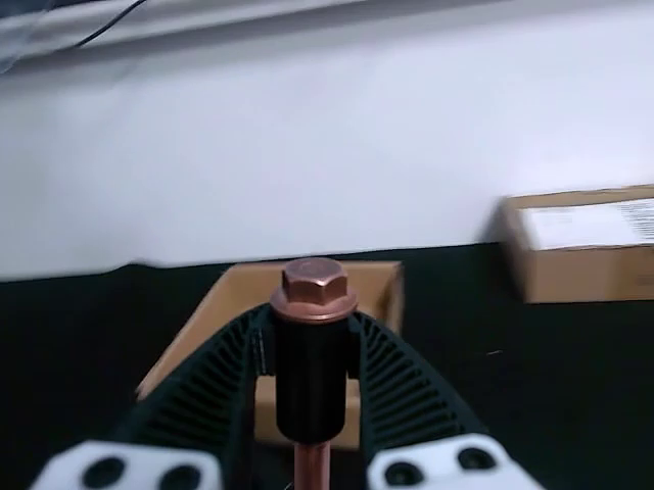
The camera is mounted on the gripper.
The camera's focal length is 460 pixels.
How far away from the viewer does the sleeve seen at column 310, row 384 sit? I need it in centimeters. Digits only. 12.0
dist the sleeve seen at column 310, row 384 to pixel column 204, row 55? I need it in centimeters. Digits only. 37.2
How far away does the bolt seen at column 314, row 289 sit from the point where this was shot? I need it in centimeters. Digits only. 11.3
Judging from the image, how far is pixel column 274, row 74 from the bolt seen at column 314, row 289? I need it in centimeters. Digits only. 34.6
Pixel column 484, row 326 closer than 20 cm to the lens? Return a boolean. False
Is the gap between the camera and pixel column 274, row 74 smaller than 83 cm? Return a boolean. True
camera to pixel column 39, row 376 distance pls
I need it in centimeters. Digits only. 40.5
